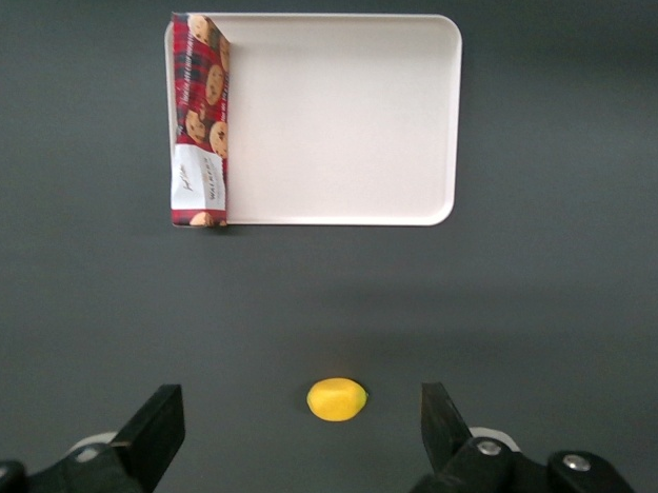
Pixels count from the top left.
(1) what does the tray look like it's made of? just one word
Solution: plastic
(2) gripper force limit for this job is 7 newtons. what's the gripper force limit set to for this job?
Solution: the gripper force limit is 7 newtons.
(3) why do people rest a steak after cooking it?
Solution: so it keeps its juices
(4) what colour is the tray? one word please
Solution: white
(5) Please give distance of point (126, 449) from the box at (197, 117). Use a full sentence.
Solution: The segment joining point (126, 449) and the box at (197, 117) has a length of 0.43 m.
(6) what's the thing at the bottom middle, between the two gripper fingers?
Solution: it looks like a small yellow lemon.
(7) What's the additional depth of the box at (197, 117) compared with point (126, 449)? Use a full sentence.
Solution: The box at (197, 117) is more remote from the camera than point (126, 449) by 0.36 m.
